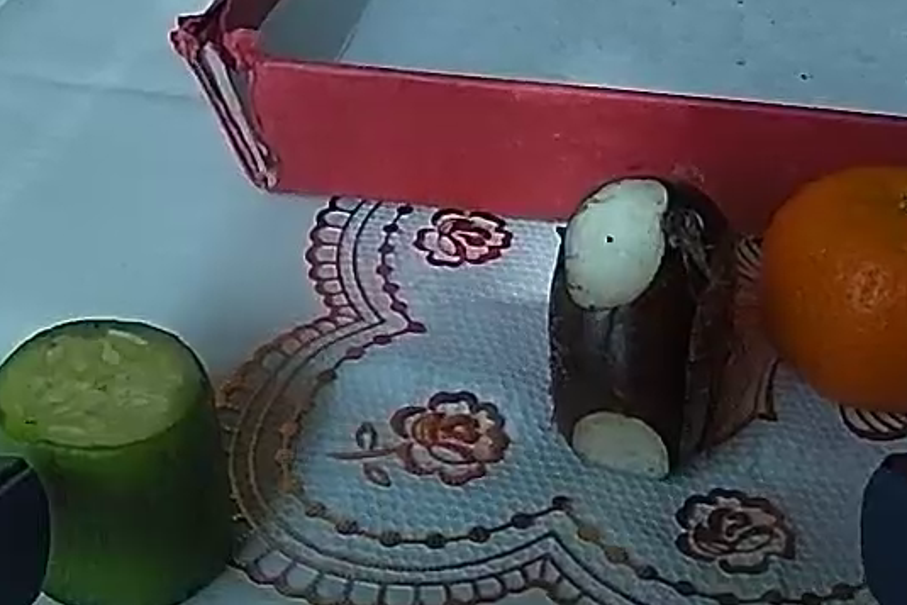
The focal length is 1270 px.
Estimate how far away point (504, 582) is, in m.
0.172
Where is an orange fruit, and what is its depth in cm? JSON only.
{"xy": [890, 287], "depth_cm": 18.6}
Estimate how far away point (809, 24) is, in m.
0.315
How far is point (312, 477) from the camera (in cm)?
18.9
